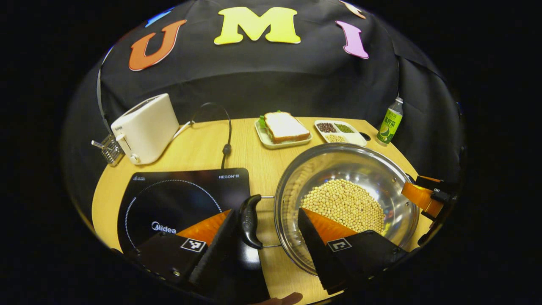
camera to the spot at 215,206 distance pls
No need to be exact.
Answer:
6 inches
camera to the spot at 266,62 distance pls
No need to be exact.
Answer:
17 inches
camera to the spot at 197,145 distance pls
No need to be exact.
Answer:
13 inches
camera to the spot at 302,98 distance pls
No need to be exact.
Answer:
21 inches
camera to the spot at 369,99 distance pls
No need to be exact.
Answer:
21 inches
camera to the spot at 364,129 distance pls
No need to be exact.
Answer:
17 inches
